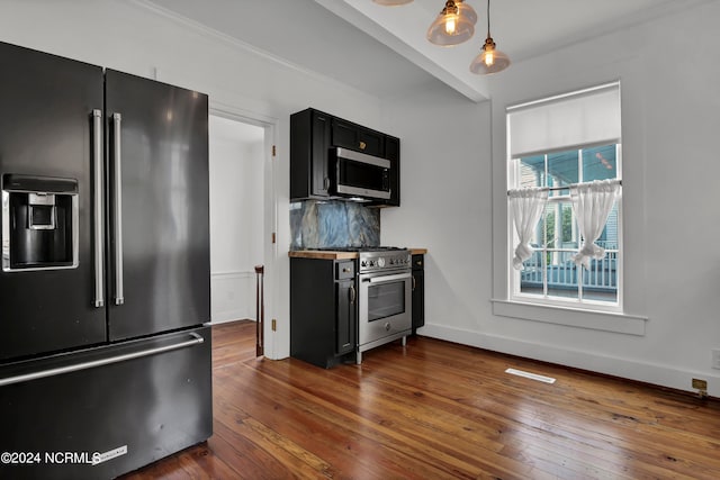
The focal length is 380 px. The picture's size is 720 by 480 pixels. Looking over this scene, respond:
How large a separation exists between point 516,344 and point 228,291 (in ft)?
11.9

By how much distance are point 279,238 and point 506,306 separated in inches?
86.9

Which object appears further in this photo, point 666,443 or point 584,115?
point 584,115

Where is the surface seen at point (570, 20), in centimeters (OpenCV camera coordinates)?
(159, -166, 284)

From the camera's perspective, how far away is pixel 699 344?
262cm

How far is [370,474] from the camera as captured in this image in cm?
174

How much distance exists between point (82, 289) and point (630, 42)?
3903mm

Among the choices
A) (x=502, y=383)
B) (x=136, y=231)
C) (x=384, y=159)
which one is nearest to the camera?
(x=136, y=231)

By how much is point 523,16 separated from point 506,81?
2.53 ft

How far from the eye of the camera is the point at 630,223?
2879 millimetres

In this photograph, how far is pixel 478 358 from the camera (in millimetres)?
3443

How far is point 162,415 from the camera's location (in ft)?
5.96

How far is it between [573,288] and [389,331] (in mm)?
1673

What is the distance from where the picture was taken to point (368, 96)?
4.33 meters

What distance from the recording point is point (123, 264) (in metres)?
1.70

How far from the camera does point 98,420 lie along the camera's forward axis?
1.62 m

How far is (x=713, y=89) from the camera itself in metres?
2.56

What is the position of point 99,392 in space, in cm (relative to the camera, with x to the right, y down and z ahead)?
(-113, 67, 163)

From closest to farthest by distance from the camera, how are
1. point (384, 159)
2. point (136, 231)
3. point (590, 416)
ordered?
point (136, 231)
point (590, 416)
point (384, 159)

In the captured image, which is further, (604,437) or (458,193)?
(458,193)

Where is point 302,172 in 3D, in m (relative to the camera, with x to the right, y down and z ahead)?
(-0.52, -0.61, 3.39)

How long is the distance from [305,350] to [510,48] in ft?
10.4
